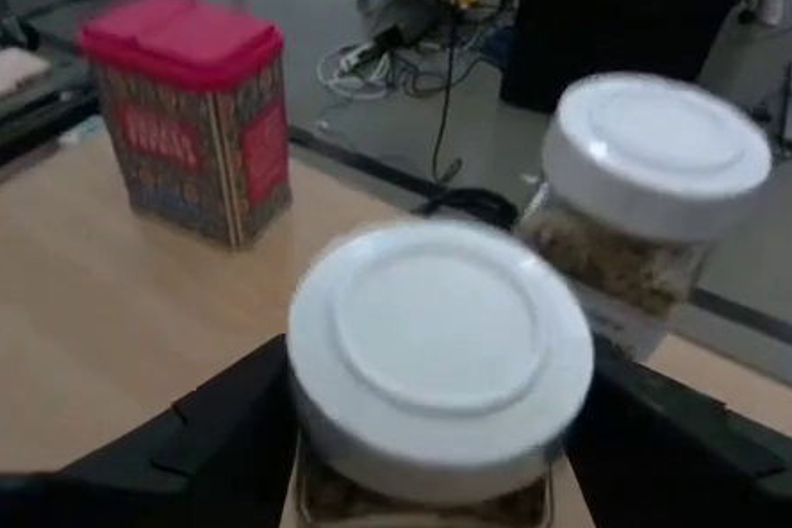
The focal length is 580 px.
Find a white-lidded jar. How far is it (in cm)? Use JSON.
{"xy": [655, 150], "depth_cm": 11.9}
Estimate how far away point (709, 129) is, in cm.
12.6
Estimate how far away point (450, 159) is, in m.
1.94
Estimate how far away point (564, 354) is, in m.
0.09
